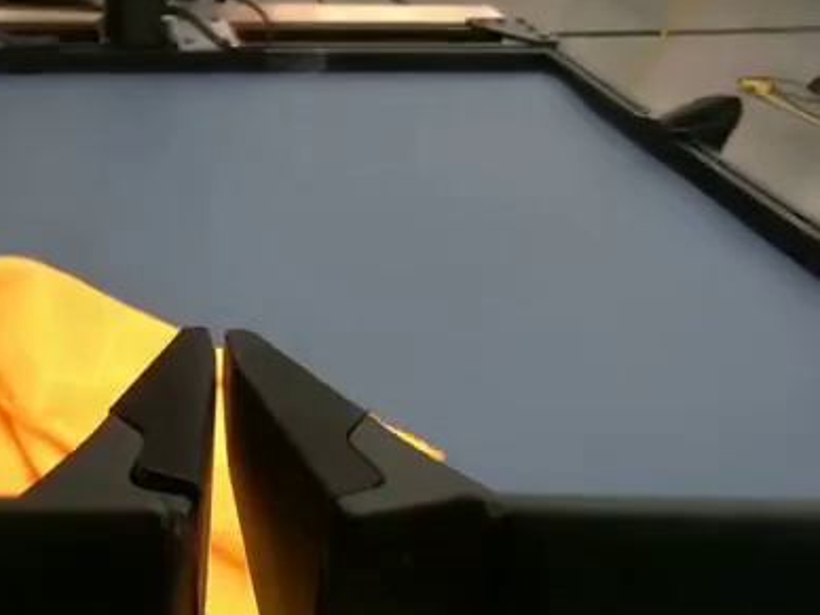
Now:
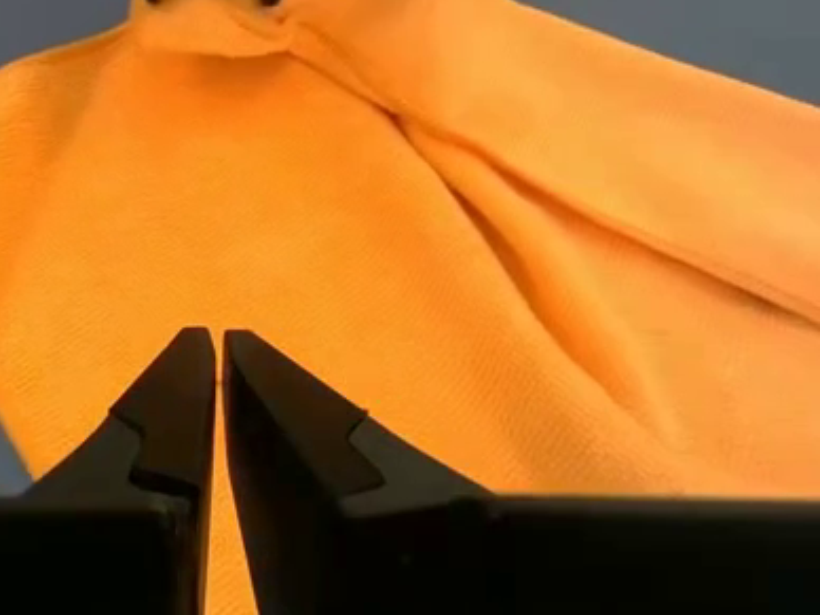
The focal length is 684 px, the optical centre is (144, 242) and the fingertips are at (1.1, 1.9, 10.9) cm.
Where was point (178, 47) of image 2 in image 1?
out of view
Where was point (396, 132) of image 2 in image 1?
[2, 424]
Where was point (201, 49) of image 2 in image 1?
out of view
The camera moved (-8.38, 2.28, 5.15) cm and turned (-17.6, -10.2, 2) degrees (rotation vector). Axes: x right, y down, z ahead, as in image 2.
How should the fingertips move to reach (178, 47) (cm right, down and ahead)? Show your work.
Same point in image 1: out of view, so can't triangulate
Estimated depth ≈ 25.8 cm
Right of the camera = (x - centre x) * depth / focal length = (178 - 144) * 25.8 / 684 = 1.3 cm
Down from the camera = (y - centre y) * depth / focal length = (47 - 242) * 25.8 / 684 = -7.4 cm
From the fingertips = (right, down, depth) - fingertips = (1.3, -7.4, 25.8) - (1.1, 1.9, 10.9) = (0.2, -9.3, 14.9) cm
Is that point where the fingertips would close? no
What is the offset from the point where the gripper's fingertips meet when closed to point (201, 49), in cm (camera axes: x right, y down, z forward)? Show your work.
Same point in image 1: out of view, so can't triangulate
Estimated depth ≈ 25.8 cm
Right of the camera = (x - centre x) * depth / focal length = (201 - 144) * 25.8 / 684 = 2.2 cm
Down from the camera = (y - centre y) * depth / focal length = (49 - 242) * 25.8 / 684 = -7.3 cm
From the fingertips = (right, down, depth) - fingertips = (2.2, -7.3, 25.8) - (1.1, 1.9, 10.9) = (1.1, -9.2, 14.9) cm
Is that point where the fingertips would close? no
